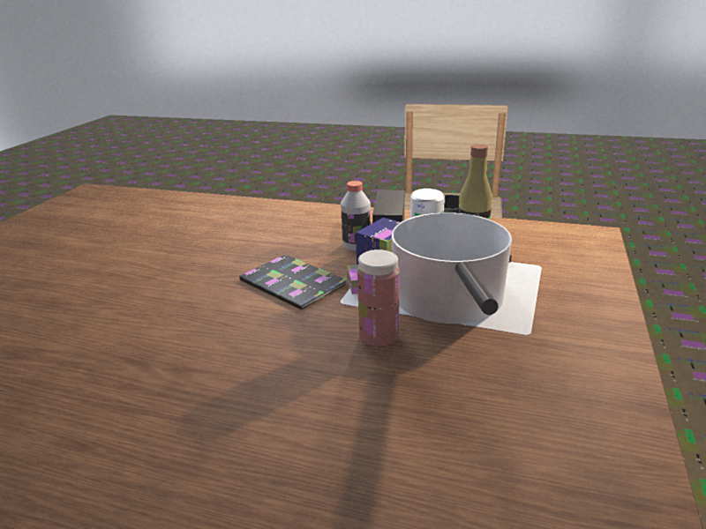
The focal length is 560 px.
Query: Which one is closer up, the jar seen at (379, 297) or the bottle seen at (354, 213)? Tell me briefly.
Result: the jar
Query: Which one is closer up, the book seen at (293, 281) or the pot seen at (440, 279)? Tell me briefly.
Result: the pot
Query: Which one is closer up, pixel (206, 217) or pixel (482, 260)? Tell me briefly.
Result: pixel (482, 260)
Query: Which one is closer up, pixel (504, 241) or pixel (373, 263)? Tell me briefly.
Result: pixel (373, 263)
